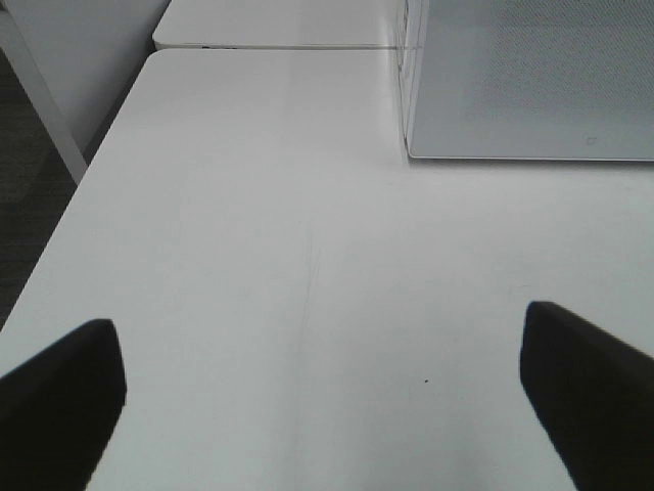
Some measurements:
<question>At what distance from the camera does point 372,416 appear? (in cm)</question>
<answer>Approx. 36.7 cm.</answer>
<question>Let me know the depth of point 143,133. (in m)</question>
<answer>Approx. 0.601 m.</answer>
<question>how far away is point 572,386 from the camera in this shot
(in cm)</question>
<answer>Approx. 10.1 cm.</answer>
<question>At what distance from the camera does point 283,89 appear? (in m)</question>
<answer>Approx. 0.653 m.</answer>
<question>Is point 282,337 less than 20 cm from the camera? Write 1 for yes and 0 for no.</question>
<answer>0</answer>
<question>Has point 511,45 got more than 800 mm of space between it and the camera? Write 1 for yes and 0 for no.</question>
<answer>0</answer>
